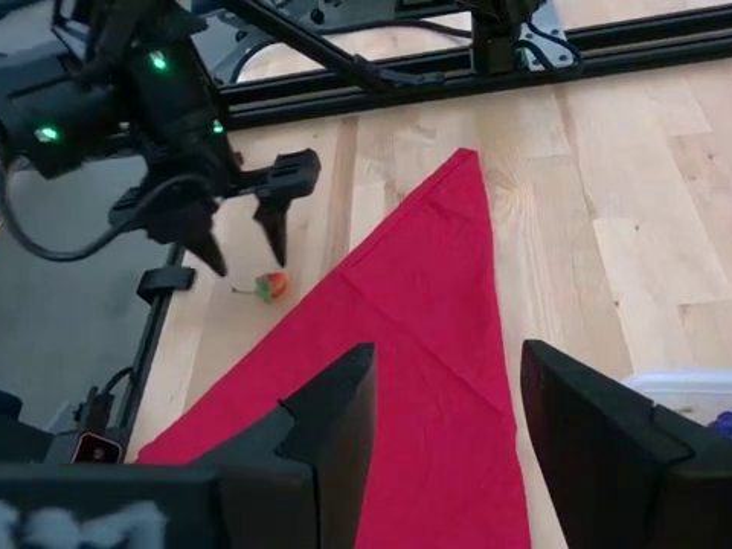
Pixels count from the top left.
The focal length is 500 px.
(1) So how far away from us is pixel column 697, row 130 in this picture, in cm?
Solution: roughly 47.9 centimetres
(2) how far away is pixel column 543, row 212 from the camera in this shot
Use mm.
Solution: roughly 466 millimetres
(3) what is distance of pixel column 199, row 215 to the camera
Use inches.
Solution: roughly 14.3 inches
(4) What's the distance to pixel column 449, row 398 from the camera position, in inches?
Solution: roughly 15.0 inches
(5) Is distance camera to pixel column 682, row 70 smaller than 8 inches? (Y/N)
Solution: N
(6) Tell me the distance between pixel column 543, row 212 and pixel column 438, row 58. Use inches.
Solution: roughly 10.4 inches
